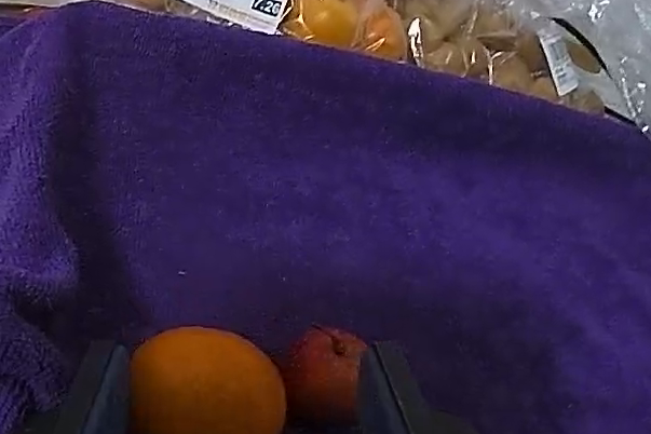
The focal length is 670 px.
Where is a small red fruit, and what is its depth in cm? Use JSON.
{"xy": [328, 375], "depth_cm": 14.7}
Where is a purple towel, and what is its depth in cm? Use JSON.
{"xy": [364, 197], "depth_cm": 22.6}
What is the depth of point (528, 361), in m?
0.190
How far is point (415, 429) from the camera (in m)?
0.086
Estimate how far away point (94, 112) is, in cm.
18.8
